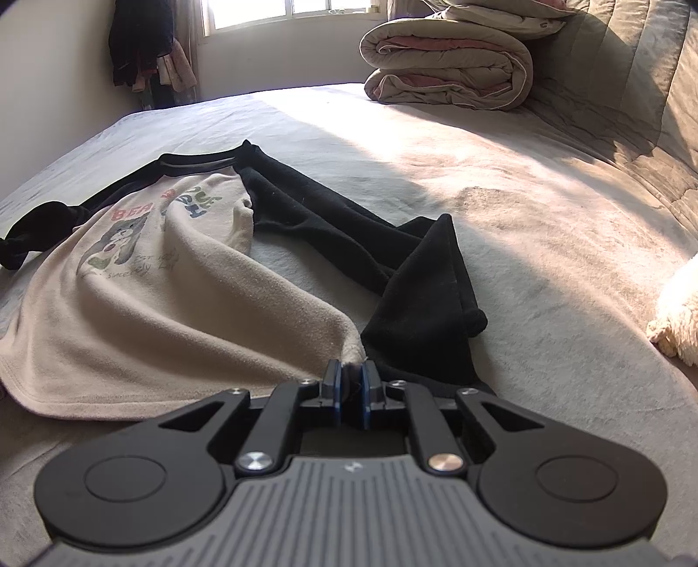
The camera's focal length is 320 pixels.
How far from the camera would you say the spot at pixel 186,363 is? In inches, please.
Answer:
Around 6.6 inches.
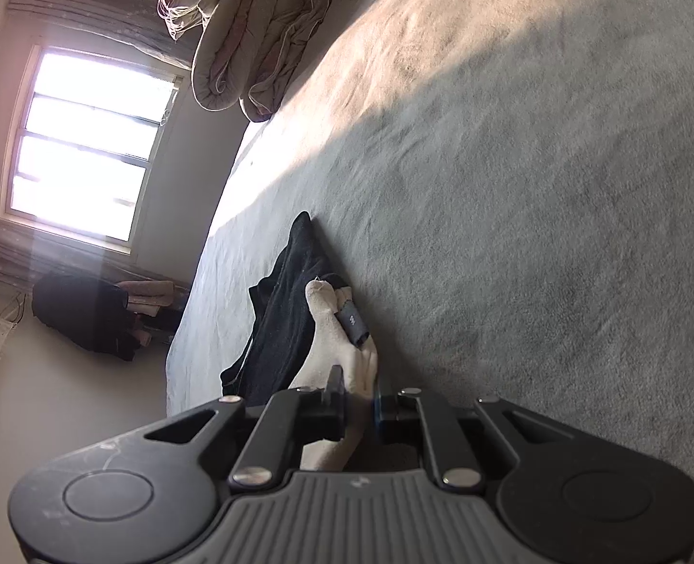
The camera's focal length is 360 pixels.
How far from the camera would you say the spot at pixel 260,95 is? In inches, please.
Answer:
Around 32.6 inches.
